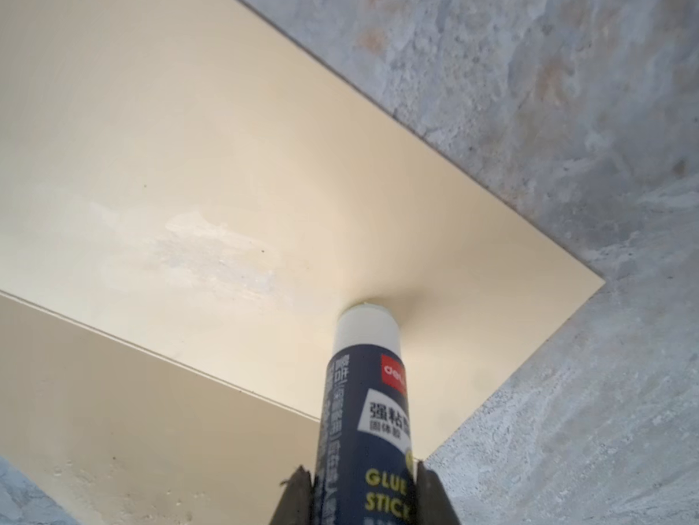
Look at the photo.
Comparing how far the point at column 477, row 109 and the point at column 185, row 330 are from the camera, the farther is the point at column 185, row 330.
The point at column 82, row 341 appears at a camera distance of 14.1 cm.
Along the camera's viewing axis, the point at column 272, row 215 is 12.3 cm out.
